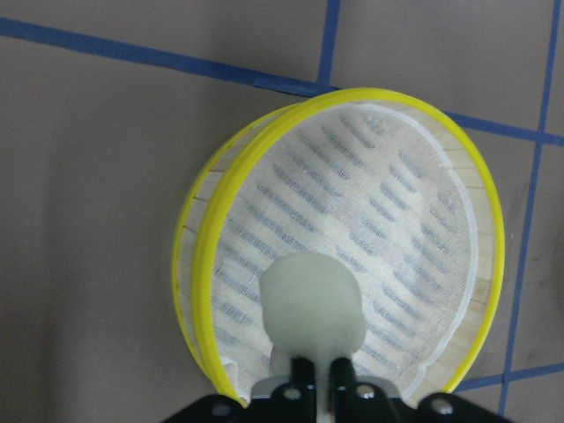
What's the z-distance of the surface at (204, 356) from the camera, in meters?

0.207 m

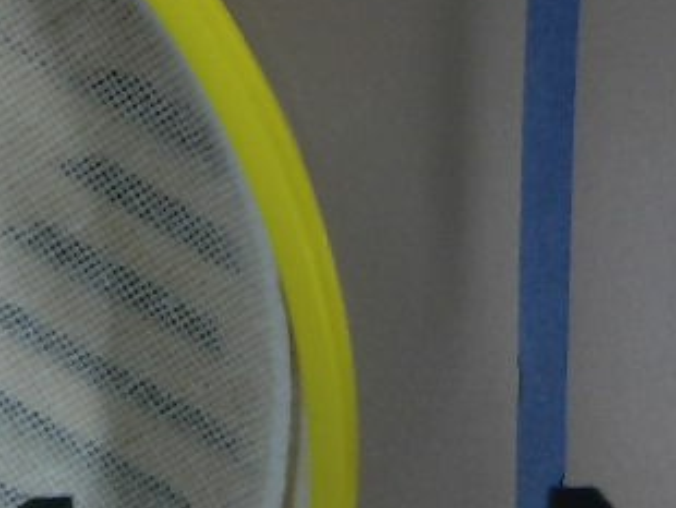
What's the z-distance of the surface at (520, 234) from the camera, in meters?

0.196 m

